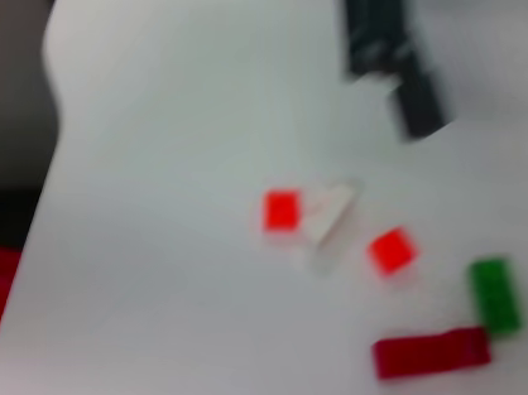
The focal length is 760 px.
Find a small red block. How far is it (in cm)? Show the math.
Location: (393, 249)
Edges: (374, 261), (411, 242)
Span in the image = sqrt((411 - 374)^2 + (261 - 242)^2) = 42 px
Real span ≈ 2.0 cm
Depth = focal length * real span / span in the image = 760 * 2.0 / 42 = 36.2 cm
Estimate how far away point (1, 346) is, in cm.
34.1
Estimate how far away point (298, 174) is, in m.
0.377
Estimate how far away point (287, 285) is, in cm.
35.4
